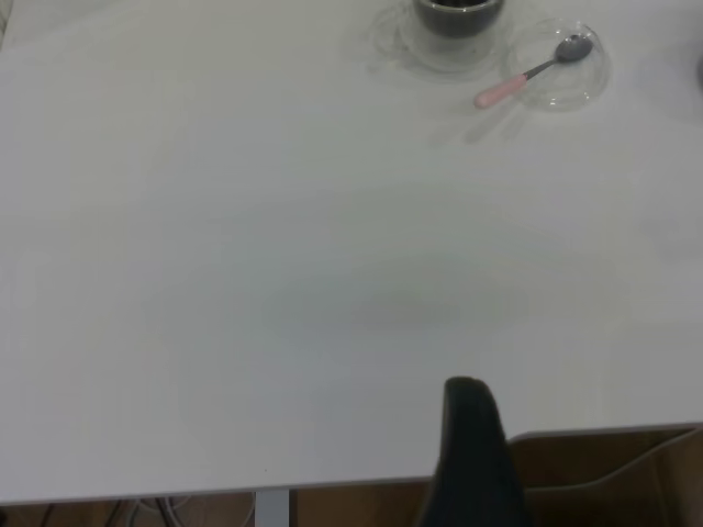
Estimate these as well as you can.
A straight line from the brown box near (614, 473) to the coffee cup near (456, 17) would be 900 millimetres long.
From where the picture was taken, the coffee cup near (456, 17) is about 529 millimetres away.
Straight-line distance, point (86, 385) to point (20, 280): 110 millimetres.
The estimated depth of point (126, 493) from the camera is 459 millimetres.
